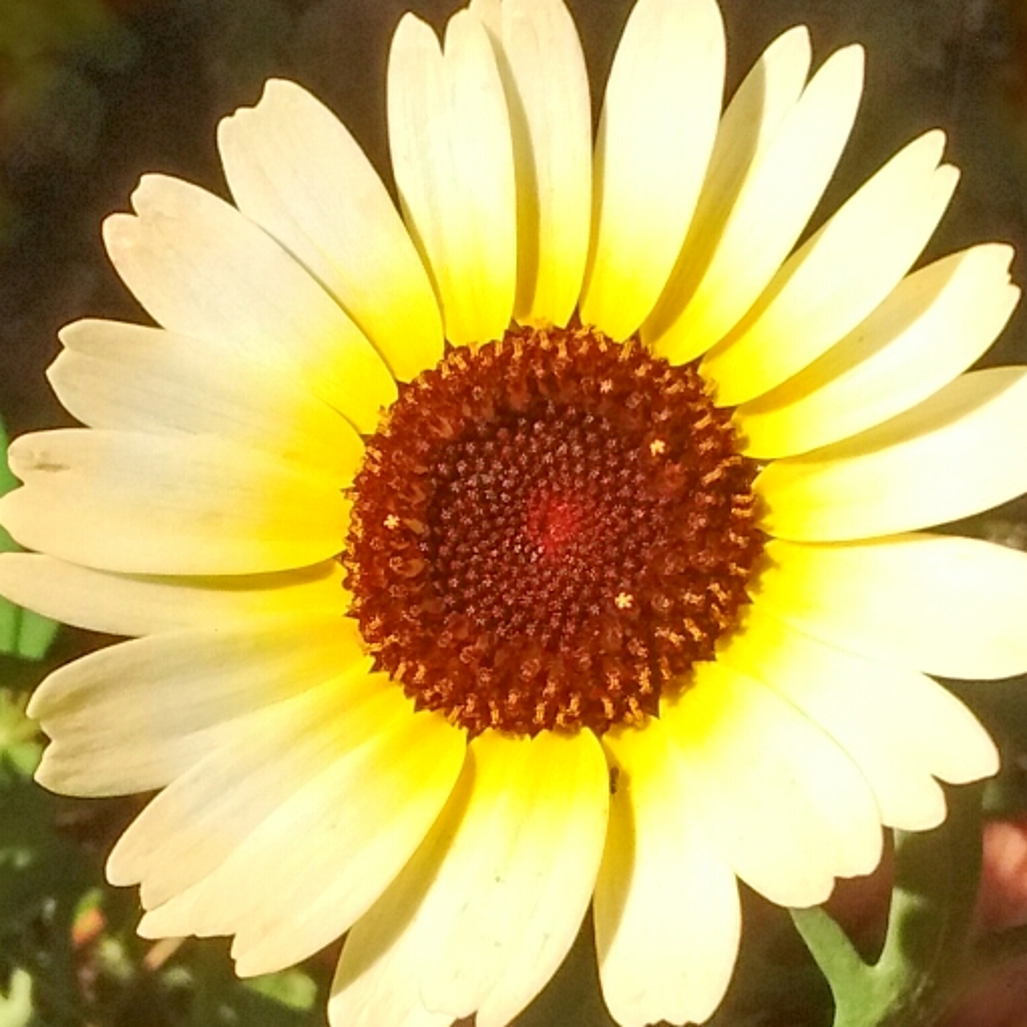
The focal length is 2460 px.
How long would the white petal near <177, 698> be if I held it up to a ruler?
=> 17 mm
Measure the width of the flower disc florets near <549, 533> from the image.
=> 21 mm
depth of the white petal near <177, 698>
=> 122 mm
